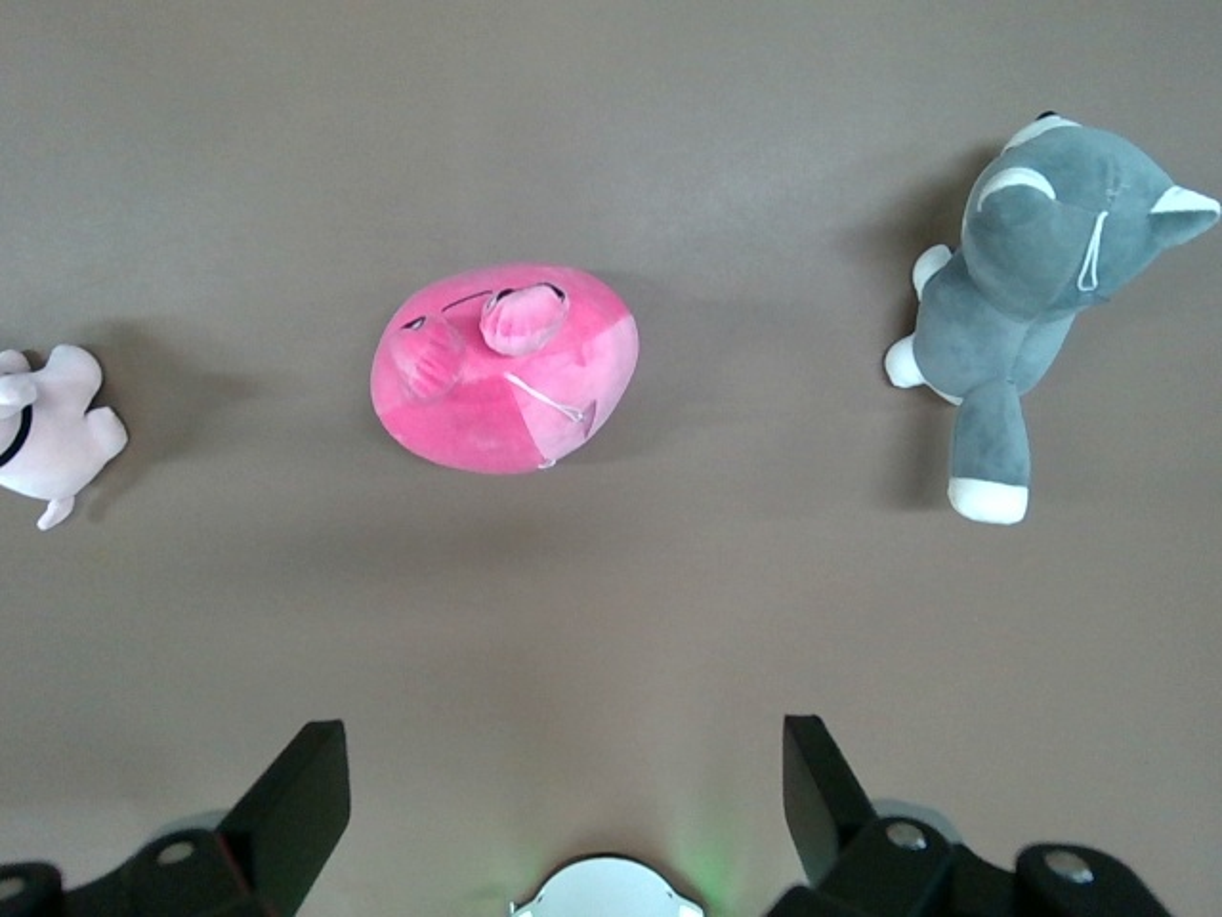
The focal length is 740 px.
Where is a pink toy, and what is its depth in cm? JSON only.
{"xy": [506, 365], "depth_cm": 45.0}
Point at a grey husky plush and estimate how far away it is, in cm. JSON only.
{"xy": [1032, 306], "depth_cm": 47.5}
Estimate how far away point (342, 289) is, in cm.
58.8
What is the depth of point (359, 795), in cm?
69.7
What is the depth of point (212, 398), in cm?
60.9
